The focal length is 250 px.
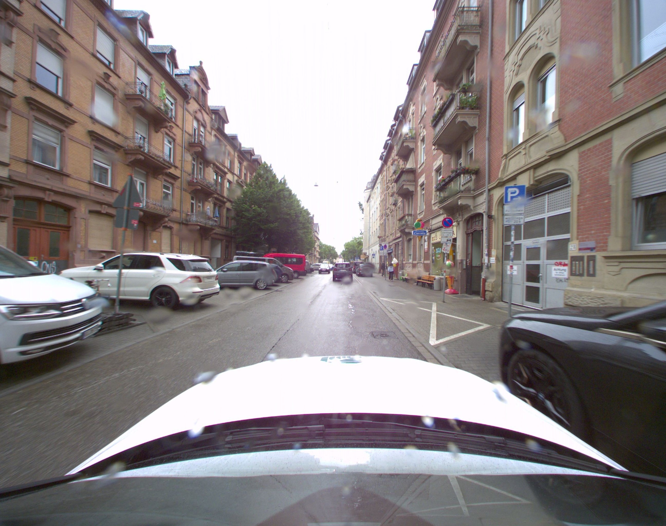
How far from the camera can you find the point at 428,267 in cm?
1646

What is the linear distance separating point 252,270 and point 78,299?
1206 cm

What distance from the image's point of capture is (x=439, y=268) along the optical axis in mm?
16033

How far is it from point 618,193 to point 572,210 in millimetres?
1021

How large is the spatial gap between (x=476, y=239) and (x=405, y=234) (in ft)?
34.5

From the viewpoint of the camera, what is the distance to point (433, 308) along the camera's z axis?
8264mm

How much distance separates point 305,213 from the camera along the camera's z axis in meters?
38.8

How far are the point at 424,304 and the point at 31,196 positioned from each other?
58.5 feet

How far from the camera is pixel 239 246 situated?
34.2 meters

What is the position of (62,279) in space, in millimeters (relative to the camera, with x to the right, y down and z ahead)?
(-4610, 299, 4172)

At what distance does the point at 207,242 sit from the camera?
2609 centimetres

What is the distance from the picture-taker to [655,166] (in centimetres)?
475

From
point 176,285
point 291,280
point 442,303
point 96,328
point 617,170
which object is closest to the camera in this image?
point 96,328

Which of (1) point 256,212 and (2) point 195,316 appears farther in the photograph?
(1) point 256,212

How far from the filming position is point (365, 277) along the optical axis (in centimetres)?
2689

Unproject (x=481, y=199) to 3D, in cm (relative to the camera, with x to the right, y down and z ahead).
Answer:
(601, -257, 1044)

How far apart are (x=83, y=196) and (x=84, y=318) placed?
14.4m

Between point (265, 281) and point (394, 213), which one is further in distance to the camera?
point (394, 213)

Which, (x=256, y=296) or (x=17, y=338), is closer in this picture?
(x=17, y=338)

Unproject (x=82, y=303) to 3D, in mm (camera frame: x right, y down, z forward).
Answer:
(-4021, 647, 3925)

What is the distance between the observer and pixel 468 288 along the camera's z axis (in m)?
11.7

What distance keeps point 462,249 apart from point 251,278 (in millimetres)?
11305

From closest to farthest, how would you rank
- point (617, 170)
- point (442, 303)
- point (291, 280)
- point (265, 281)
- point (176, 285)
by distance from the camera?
point (617, 170), point (176, 285), point (442, 303), point (265, 281), point (291, 280)
